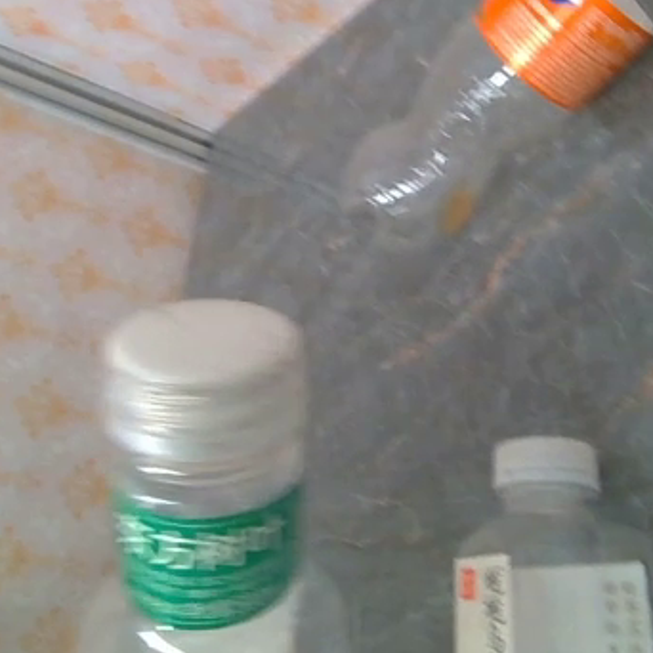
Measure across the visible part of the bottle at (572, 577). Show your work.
Real size ≈ 7.2 cm
Edges: (455, 577), (650, 577)
Apparent size = 650 − 455 = 195 px
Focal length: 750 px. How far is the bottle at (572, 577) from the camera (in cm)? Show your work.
Distance from the camera = focal length × real size / apparent size = 750 × 7.2 / 195 = 27.7 cm
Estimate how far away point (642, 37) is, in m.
0.33
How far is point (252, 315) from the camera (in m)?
0.16
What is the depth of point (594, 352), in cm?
32.7
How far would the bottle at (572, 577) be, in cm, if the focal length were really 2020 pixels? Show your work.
Distance from the camera = focal length × real size / apparent size = 2020 × 7.2 / 195 = 74.6 cm
